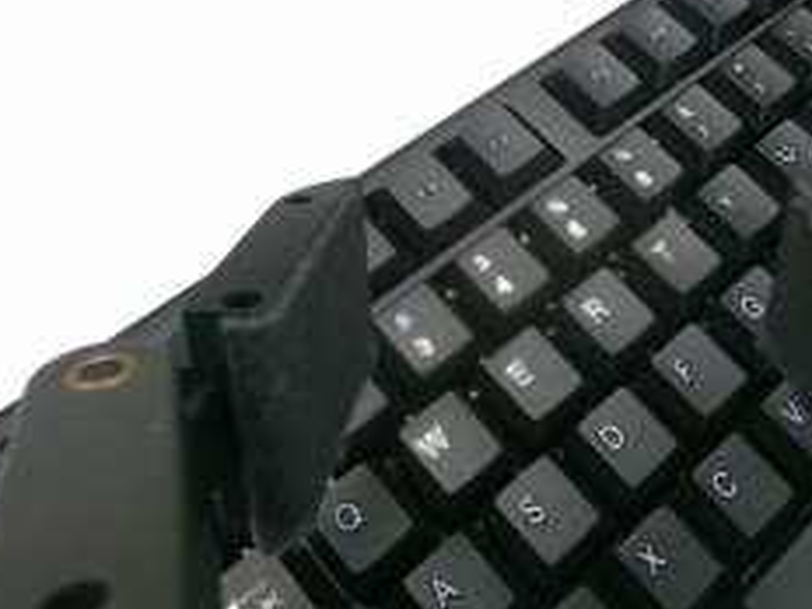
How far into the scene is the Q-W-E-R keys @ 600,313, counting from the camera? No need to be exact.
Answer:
14 cm.
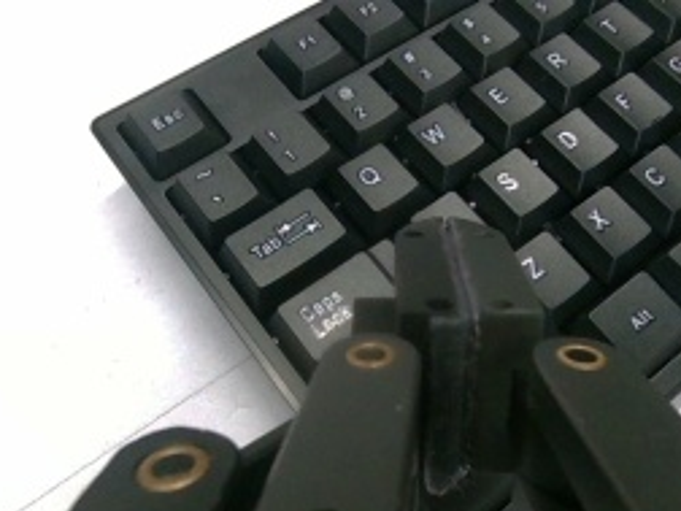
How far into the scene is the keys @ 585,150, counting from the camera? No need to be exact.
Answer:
13 cm.
